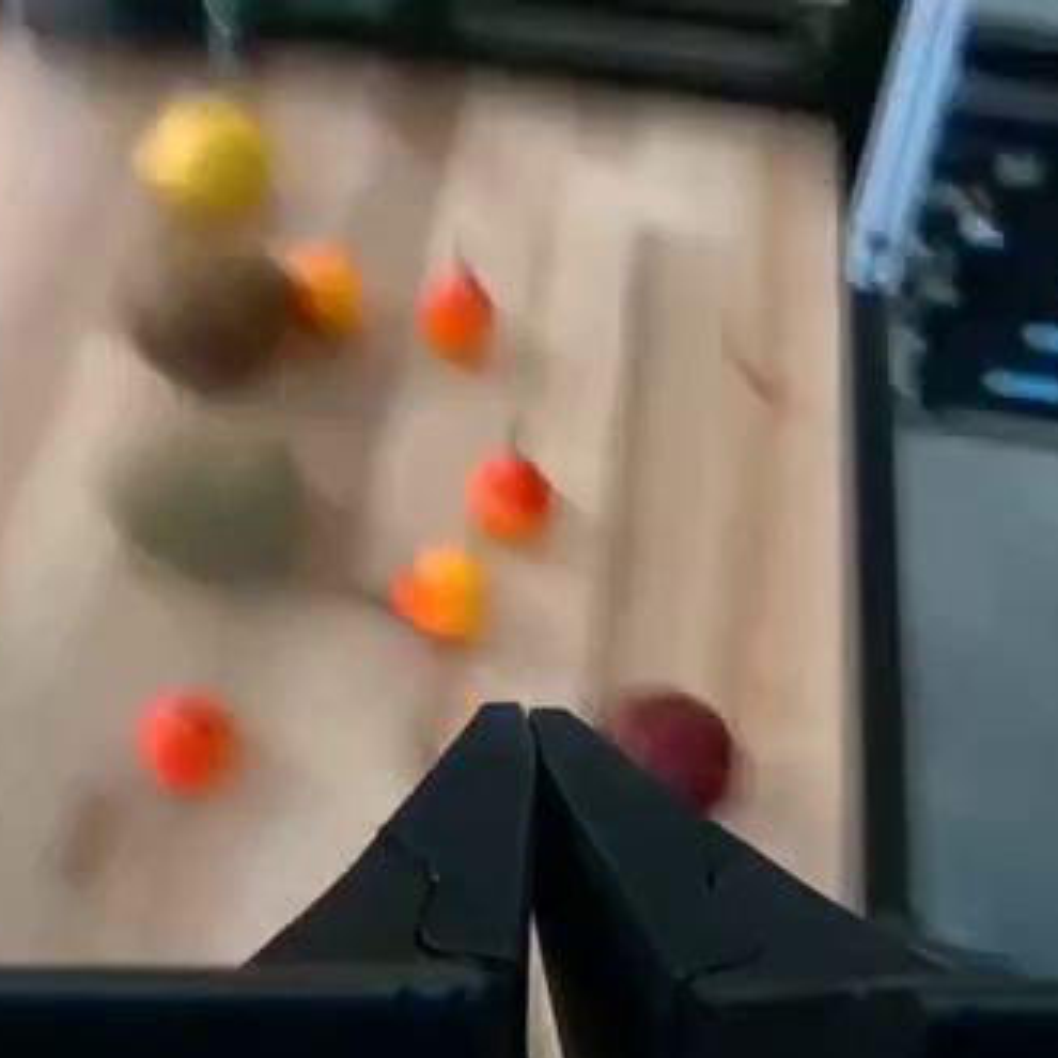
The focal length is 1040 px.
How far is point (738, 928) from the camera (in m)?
0.061
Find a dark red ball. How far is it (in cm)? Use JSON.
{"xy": [681, 745], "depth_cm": 32.2}
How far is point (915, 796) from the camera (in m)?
0.358
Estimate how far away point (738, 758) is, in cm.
36.2
